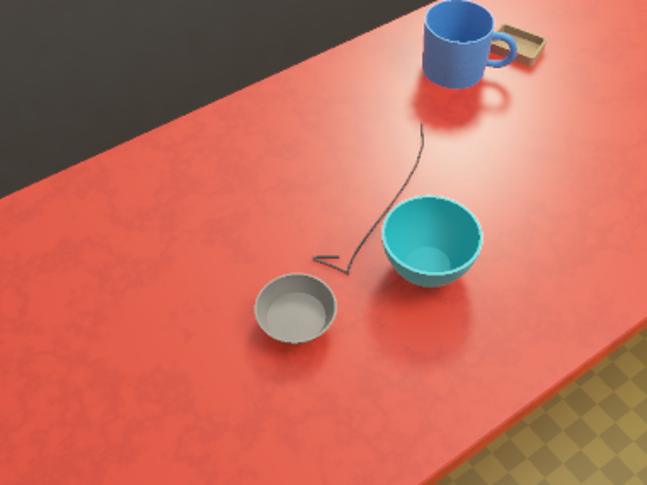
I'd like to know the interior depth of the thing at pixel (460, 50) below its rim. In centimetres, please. 7.7 cm
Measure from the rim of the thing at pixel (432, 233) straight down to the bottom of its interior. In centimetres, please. 5.6 cm
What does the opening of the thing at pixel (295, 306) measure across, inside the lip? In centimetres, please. 8.0 cm
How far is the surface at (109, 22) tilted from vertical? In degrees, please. 0 deg
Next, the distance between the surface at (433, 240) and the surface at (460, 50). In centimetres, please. 26.8 cm
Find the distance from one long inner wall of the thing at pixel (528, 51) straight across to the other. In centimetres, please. 4.5 cm
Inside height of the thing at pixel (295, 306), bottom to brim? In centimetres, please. 1.9 cm
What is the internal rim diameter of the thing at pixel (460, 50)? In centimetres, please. 8.6 cm
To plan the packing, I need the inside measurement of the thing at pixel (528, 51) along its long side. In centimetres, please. 6.2 cm
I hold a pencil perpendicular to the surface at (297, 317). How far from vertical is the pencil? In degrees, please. 0 deg
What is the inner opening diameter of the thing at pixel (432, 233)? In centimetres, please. 10.0 cm
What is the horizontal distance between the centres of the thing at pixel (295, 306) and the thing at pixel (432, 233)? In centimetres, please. 15.9 cm
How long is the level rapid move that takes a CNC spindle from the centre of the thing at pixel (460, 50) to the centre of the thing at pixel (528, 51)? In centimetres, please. 9.9 cm
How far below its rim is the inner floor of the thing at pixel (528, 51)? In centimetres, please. 1.3 cm
